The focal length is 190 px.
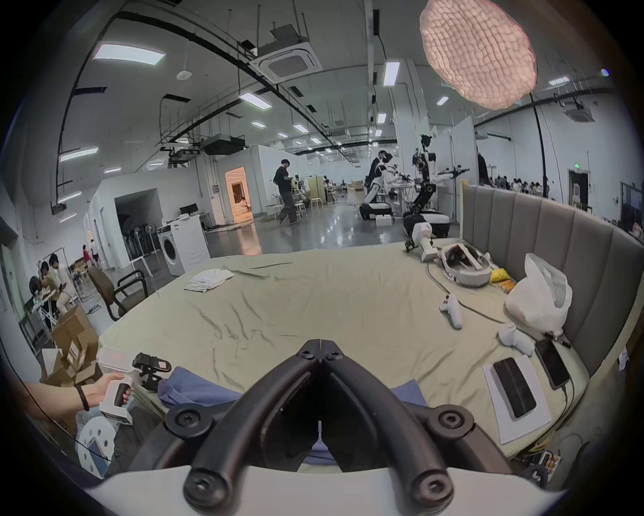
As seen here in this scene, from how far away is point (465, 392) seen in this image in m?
0.255

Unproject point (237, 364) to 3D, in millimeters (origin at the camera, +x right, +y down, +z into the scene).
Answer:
(-231, 290, 438)

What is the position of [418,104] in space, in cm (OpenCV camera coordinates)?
(307.8, -489.6, 423.3)

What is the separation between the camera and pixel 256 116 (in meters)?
6.075

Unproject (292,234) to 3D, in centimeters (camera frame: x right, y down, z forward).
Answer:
(-62.1, -49.1, 396.7)

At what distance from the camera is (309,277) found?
878 mm

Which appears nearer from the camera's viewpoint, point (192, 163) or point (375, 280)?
point (375, 280)

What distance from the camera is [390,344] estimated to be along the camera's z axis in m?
0.445

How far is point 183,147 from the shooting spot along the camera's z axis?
212.58 inches

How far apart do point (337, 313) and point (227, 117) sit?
870.4 cm

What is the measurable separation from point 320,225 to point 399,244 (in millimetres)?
3337

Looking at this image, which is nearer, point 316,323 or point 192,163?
point 316,323

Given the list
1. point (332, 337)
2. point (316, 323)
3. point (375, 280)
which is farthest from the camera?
point (375, 280)

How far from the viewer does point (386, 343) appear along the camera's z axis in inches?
17.92

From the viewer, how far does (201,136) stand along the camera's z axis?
19.047ft

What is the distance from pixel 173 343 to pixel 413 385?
0.754 metres

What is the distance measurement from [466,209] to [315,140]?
25.184 ft

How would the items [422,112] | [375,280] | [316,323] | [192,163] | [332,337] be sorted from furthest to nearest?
[192,163], [422,112], [375,280], [316,323], [332,337]

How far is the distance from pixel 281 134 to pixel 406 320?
8468 millimetres

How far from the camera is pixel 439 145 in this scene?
3.025m

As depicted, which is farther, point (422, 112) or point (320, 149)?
point (320, 149)

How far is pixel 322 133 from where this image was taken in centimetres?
682.1

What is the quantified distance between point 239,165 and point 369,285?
26.300 feet
